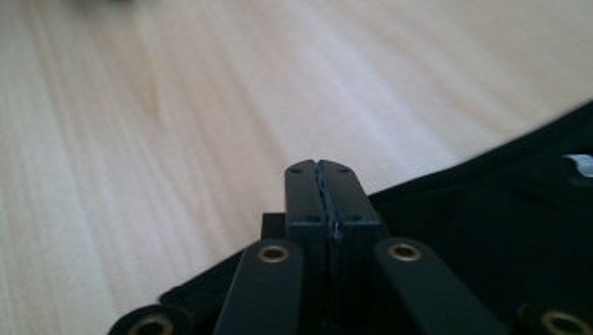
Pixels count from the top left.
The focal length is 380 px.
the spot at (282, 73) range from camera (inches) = 6.4
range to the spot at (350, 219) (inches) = 3.1
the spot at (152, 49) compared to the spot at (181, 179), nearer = spot at (181, 179)
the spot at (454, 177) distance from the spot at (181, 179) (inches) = 3.8
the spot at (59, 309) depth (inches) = 4.9
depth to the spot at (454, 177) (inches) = 5.0
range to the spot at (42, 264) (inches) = 5.1
